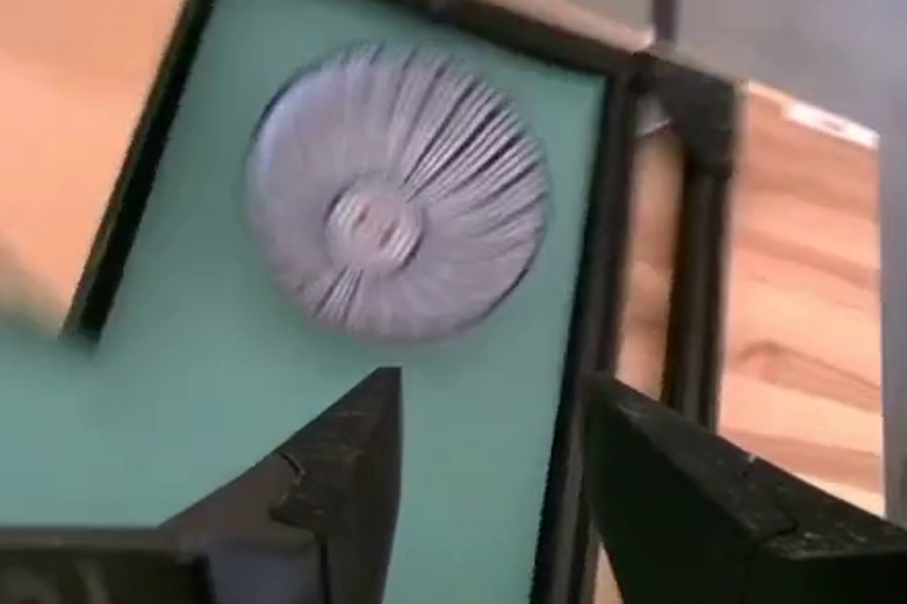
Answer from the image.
Input: Tell me how much farther the gripper must advance to line up with the grey-blue bowl at 402,192. Reply in plain English.
Output: The forward distance from the fingertips along the tool axis to the grey-blue bowl at 402,192 is 23 cm.
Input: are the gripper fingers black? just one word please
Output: yes
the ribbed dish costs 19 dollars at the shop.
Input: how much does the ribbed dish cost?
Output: 19 dollars
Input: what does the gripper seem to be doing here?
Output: reaching toward a round ribbed object
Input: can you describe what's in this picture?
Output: a round, ribbed greyish object with a small circle in the middle sits on a green surface with dark edging. two black gripper fingers reach in from the bottom, and there's light wood on the left and right. the shot is a bit blurry.
Input: Do we move right or left to line up with the grey-blue bowl at 402,192? Reply in plain English.
Output: From the hand's current position, the grey-blue bowl at 402,192 is to the left.
